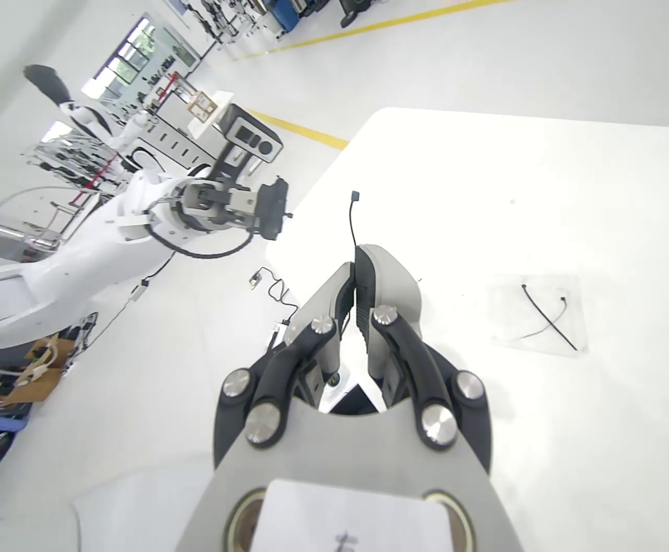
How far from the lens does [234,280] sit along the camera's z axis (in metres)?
1.985

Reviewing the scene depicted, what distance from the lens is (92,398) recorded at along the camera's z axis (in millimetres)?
2363

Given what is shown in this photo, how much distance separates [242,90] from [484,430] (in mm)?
5580

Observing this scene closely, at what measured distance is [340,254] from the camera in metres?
0.560

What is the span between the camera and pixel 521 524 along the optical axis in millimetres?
255

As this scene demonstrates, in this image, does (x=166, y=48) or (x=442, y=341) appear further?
(x=166, y=48)

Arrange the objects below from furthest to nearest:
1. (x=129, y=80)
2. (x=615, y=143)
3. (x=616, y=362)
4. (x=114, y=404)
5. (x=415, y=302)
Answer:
(x=129, y=80) > (x=114, y=404) > (x=615, y=143) > (x=616, y=362) > (x=415, y=302)

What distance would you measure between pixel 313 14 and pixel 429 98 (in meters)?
3.909

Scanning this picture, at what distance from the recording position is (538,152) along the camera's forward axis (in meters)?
0.412

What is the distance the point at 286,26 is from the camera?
4082mm

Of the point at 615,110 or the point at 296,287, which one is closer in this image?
the point at 296,287

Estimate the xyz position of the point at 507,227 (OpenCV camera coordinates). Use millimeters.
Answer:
(257, -52, 391)

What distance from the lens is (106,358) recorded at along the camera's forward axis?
8.389 feet

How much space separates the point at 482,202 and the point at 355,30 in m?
3.668

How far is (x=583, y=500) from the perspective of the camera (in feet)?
0.789

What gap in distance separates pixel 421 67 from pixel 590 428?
243.1 centimetres

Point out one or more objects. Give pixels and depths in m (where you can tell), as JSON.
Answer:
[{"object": "white table", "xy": [471, 183], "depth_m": 0.458}, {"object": "black zip tie", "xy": [355, 196]}]

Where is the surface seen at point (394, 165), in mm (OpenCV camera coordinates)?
(101, -235, 590)
